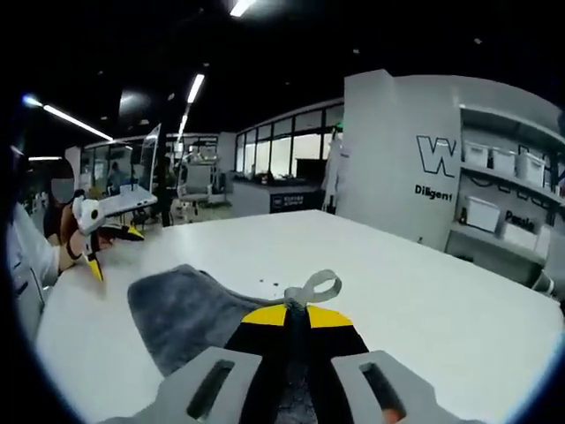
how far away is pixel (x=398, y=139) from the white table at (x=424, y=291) 2.277 metres
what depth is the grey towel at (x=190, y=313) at 0.225 metres
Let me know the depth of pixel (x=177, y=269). 0.317 metres
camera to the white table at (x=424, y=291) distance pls 0.335 metres
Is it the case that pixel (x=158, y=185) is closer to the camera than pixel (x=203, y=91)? yes
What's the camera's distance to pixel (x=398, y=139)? 1.952 metres
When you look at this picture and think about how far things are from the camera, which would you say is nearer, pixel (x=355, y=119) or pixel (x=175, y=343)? pixel (x=175, y=343)
